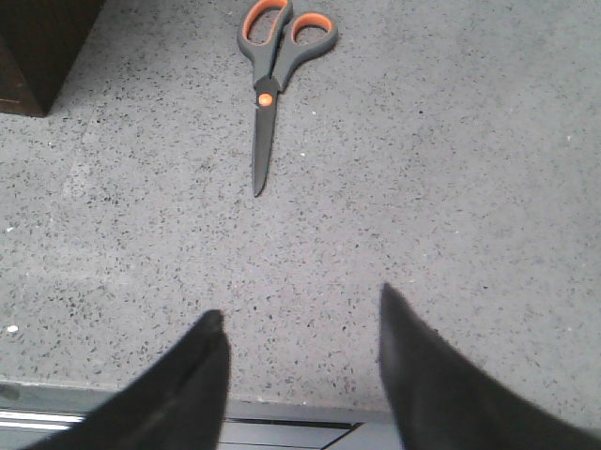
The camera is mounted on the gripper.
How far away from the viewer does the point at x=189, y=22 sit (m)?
0.386 m.
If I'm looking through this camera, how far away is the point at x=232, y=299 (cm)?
26.4 cm, roughly.
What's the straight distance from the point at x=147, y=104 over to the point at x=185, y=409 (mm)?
Around 281 mm.
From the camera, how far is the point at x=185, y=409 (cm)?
That's 9.4 cm.
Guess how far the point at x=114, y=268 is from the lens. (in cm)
Somewhere near 26.7 cm.
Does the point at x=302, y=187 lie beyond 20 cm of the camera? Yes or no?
Yes
